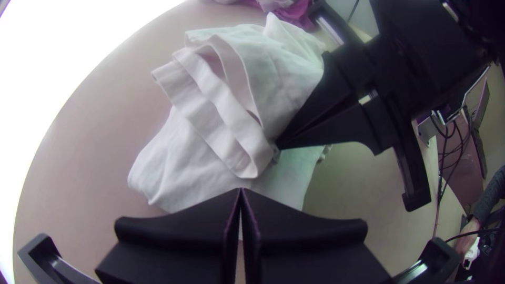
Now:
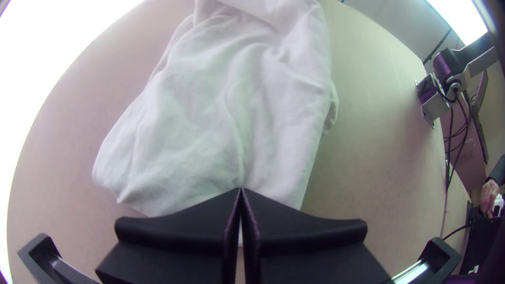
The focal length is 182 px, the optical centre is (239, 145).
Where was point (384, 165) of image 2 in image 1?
[376, 180]
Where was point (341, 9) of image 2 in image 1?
hidden
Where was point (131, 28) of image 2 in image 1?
[154, 46]
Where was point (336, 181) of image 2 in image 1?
[333, 193]
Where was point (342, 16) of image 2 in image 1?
hidden
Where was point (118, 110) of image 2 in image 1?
[148, 125]
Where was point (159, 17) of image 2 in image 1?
[180, 38]
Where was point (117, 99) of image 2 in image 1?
[146, 115]
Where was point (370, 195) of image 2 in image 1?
[362, 205]
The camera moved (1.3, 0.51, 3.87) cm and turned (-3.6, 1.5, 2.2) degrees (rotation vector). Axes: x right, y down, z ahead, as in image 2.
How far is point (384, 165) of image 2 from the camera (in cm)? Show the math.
Same point in image 1: (376, 180)
Lens distortion: too large to triangulate
Depth ~ 17.0 cm
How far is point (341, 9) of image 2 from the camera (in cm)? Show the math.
Same point in image 1: hidden, so can't triangulate
Depth ~ 30.9 cm
